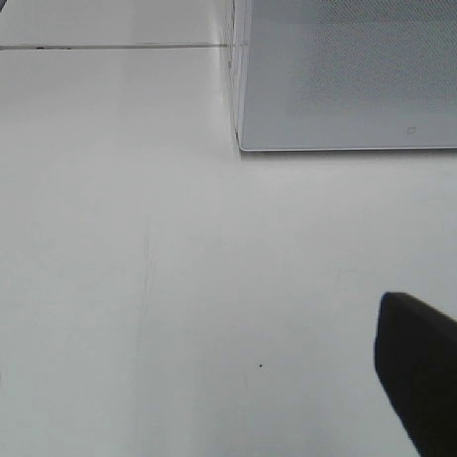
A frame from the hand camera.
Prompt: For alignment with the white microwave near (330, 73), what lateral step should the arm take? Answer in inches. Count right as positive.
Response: 5.5

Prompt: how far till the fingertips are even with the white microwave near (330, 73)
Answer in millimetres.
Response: 381

